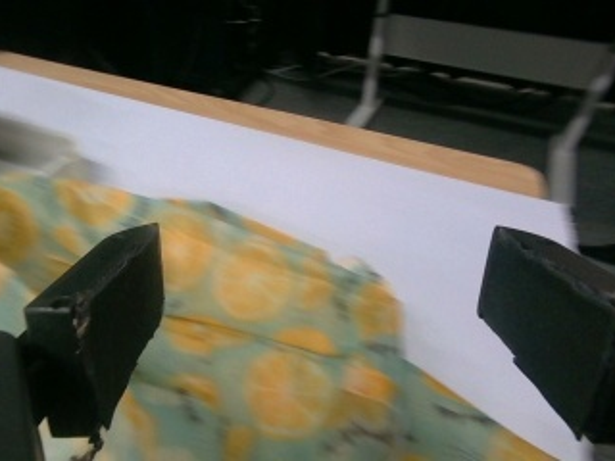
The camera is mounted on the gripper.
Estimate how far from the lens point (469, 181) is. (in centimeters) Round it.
43 centimeters.

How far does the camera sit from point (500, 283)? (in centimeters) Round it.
9 centimeters.

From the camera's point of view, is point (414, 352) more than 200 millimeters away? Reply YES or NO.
YES.

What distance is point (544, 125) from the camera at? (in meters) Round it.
1.74 meters.

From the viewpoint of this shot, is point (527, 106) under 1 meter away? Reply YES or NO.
NO.

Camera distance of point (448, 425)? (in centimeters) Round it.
21 centimeters.

